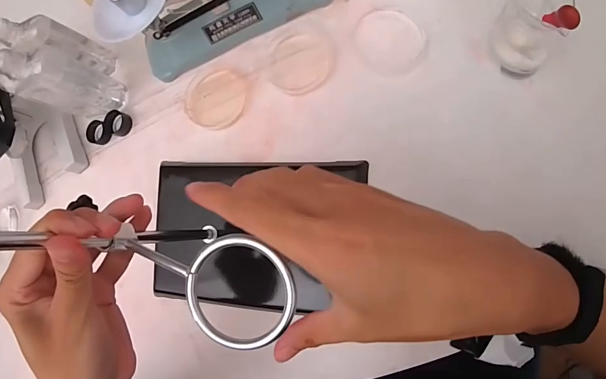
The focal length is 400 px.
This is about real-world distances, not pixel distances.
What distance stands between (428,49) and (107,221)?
0.287 m

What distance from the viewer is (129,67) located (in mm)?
392

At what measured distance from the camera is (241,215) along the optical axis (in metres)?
0.184

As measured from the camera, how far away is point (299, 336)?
0.203 meters

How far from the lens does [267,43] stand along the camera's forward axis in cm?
35.5

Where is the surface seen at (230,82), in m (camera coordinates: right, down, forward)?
(-0.066, -0.100, 0.358)

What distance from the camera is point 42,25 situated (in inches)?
11.36

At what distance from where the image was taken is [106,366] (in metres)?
0.176

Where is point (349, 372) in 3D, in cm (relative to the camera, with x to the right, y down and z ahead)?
(4.5, 16.0, 32.3)

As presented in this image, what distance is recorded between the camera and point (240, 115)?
355 millimetres

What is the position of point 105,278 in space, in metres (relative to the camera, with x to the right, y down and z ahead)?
(-0.127, 0.059, 0.232)

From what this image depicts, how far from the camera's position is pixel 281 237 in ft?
0.575

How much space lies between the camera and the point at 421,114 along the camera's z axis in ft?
1.047
